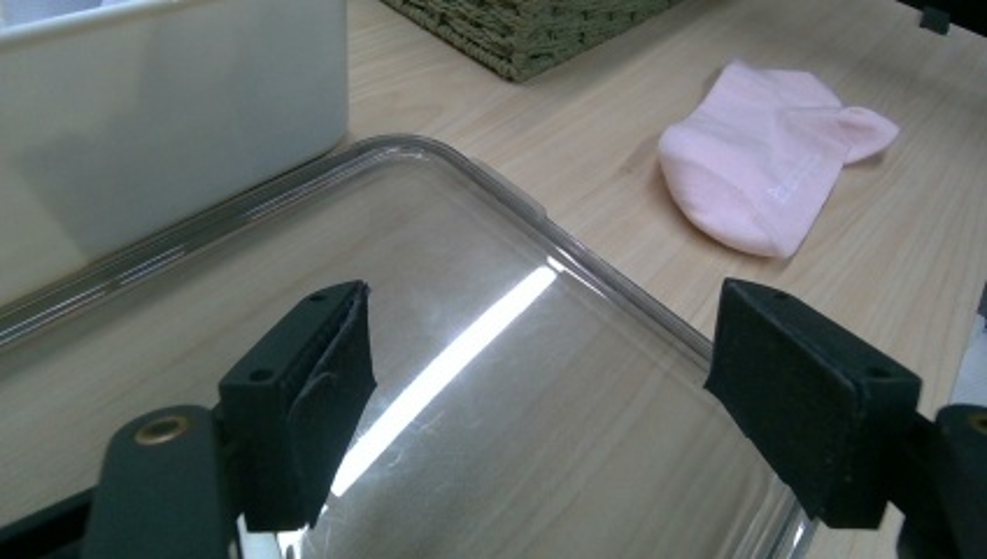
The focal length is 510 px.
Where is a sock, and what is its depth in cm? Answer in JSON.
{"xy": [774, 161], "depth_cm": 25.7}
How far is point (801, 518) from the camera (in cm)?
14.2
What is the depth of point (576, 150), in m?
0.241
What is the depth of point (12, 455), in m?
0.129
